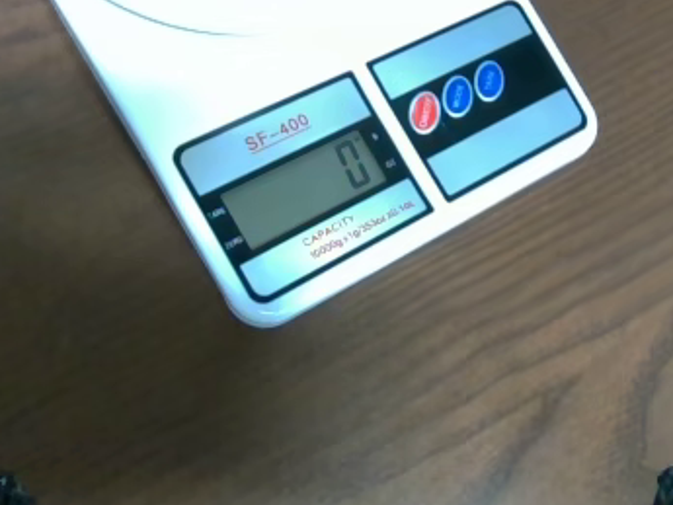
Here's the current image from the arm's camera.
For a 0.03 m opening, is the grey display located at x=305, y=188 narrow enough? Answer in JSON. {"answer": true}
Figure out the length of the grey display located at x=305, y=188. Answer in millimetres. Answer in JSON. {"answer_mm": 50}
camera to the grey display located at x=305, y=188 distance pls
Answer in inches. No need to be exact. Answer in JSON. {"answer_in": 8}
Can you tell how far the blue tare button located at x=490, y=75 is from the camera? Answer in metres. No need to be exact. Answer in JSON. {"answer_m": 0.23}
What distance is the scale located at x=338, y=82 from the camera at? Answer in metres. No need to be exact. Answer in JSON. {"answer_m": 0.21}
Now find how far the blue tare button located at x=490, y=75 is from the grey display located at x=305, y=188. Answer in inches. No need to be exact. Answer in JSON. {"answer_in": 3}
